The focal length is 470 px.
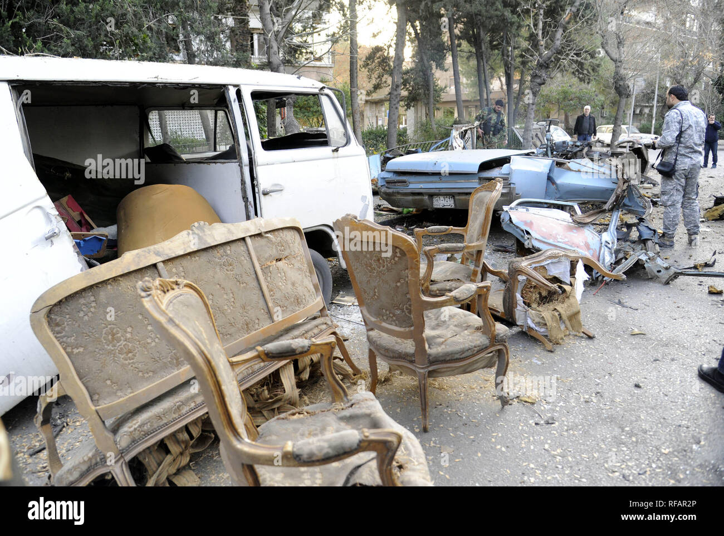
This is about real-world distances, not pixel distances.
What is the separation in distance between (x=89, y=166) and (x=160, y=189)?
145 centimetres

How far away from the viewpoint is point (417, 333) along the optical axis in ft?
8.46

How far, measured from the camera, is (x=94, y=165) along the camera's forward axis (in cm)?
495

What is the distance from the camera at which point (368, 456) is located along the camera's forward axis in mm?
1810

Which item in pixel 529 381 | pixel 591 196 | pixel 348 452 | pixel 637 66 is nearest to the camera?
pixel 348 452

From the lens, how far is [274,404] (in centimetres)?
282

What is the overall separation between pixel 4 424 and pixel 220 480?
1.65m

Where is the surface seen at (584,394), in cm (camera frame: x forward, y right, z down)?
(310, 148, 84)

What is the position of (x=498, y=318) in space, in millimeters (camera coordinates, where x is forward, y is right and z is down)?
(4211, 1231, 461)

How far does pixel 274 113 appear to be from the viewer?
9938 mm

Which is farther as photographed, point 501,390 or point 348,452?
point 501,390

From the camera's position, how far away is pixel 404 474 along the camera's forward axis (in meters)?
1.69

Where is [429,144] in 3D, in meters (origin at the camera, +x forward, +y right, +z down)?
(13.38, 1.93, -3.56)

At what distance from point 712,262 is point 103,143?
684 centimetres

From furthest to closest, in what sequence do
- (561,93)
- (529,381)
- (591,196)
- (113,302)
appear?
1. (561,93)
2. (591,196)
3. (529,381)
4. (113,302)

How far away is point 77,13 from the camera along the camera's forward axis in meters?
7.74

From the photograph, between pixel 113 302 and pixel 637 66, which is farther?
pixel 637 66

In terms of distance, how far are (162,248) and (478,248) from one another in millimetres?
2413

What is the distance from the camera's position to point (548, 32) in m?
16.8

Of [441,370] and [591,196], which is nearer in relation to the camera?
[441,370]

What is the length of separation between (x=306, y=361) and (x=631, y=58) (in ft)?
68.0

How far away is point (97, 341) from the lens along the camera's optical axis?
2178mm

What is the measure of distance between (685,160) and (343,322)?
4944mm
